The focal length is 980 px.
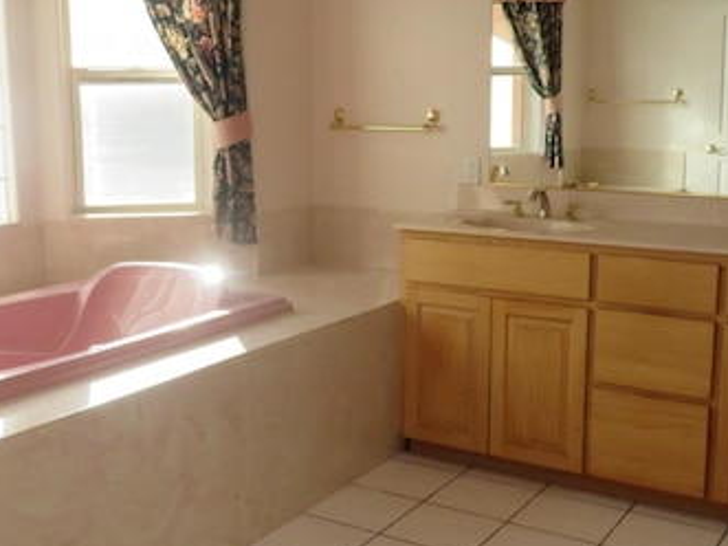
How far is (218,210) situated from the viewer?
3.85 metres

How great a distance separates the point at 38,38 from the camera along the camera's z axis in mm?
3717

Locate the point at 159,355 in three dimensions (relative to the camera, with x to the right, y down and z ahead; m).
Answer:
(-0.60, 0.24, 2.86)

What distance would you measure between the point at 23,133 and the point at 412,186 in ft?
5.18

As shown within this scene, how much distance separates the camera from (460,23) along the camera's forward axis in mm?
3877

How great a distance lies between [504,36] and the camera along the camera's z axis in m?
3.78

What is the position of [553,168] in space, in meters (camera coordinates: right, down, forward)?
(0.71, -0.39, 3.72)

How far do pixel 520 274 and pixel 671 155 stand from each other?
685 millimetres

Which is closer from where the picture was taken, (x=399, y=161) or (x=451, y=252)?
(x=451, y=252)

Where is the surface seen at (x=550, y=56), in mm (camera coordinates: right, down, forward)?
(689, -803, 3670)

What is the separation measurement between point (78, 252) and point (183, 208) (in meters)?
0.46

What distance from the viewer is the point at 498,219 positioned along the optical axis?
146 inches

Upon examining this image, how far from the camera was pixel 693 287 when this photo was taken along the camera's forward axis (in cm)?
307

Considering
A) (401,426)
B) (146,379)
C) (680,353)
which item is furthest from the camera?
(401,426)

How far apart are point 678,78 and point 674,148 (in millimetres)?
240

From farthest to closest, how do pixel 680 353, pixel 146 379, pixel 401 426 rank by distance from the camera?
pixel 401 426 → pixel 680 353 → pixel 146 379

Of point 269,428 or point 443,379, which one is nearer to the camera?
point 269,428

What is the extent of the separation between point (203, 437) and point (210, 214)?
137 cm

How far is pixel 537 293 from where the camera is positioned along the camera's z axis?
11.0 feet

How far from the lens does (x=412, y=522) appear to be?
314cm

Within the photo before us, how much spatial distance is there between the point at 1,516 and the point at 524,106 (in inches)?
95.7

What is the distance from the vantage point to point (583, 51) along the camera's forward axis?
3585mm

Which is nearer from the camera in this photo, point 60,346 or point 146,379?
point 146,379
